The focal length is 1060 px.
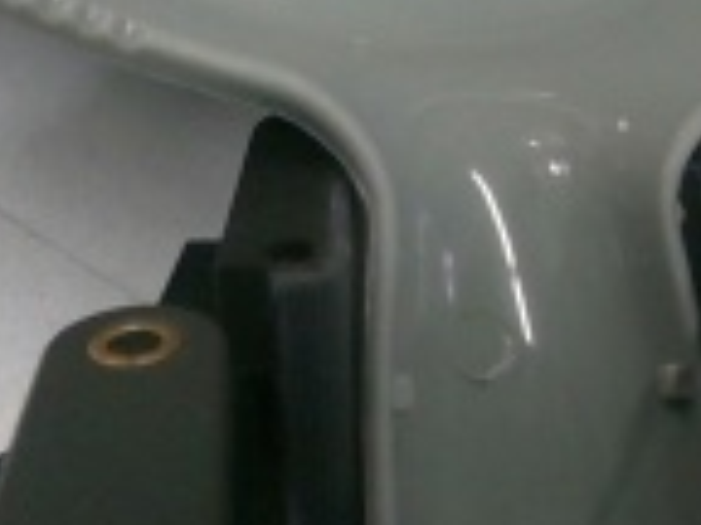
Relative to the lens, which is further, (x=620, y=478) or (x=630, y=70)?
(x=630, y=70)

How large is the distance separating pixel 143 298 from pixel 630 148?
0.055 m

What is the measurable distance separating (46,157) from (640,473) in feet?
0.240

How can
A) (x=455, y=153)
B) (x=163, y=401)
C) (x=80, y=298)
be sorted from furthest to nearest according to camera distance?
1. (x=80, y=298)
2. (x=455, y=153)
3. (x=163, y=401)

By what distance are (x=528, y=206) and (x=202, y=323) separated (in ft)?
0.103

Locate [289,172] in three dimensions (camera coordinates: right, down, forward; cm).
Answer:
(-0.5, -0.8, 9.1)

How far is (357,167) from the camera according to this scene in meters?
0.089

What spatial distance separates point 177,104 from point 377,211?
0.044 meters

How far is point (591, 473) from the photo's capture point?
8.3 centimetres

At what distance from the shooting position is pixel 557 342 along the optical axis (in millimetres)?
88

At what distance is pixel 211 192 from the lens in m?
0.123

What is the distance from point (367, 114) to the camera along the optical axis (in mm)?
94

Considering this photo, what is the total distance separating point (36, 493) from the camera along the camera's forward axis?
0.063m

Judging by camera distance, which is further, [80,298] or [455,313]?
[80,298]

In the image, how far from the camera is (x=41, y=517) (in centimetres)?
6.1

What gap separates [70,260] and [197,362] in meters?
0.049

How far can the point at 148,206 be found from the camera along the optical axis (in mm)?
121

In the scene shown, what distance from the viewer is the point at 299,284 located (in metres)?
0.076

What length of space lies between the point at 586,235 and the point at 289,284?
2.9cm

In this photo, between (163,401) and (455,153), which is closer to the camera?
(163,401)

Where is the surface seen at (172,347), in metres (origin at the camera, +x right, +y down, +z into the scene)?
(-0.012, 0.006, 0.076)

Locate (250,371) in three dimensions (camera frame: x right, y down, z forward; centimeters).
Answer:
(-0.7, 0.8, 8.0)

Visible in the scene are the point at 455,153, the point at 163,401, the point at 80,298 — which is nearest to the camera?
the point at 163,401
